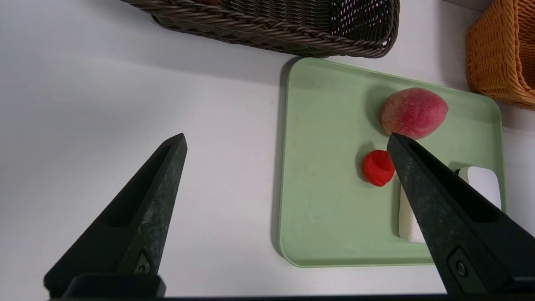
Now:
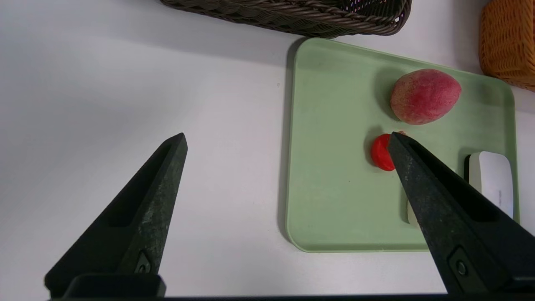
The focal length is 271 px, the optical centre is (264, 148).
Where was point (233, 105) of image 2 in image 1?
[228, 123]
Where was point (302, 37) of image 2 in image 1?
[296, 57]
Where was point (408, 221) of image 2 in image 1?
[399, 235]
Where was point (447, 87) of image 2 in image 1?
[434, 106]
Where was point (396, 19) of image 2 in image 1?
[384, 43]
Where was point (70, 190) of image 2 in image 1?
[67, 206]
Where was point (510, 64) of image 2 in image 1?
[495, 83]
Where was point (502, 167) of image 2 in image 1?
[490, 181]
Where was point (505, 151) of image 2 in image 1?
[493, 166]
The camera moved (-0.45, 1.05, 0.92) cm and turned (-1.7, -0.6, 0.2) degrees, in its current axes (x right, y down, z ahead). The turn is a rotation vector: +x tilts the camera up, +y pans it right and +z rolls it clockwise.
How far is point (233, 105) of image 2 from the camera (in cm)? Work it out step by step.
Same point in image 1: (228, 123)
Lens distortion: small
With the camera's turn undone = (228, 123) rotated by (1.7, 0.6, -0.2) degrees = (231, 115)
Shift in y = 115 - 105 = 10 px
Pixels from centre = 115 - 148 = -33 px
Depth = (focal length * move down - pixels from centre * move ahead) / shift = (271 * 1.05 - (-33) * 0.92) / 10 = (284.55 - (-30.36)) / 10 = 314.91 / 10 = 31.5 cm
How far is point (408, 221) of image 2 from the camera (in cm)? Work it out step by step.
Same point in image 1: (399, 235)
Lens distortion: small
With the camera's turn undone = (399, 235) rotated by (1.7, 0.6, -0.2) degrees = (402, 226)
Shift in x = 402 - 408 = -6 px, too small to triangulate
Depth ~ 36.7 cm
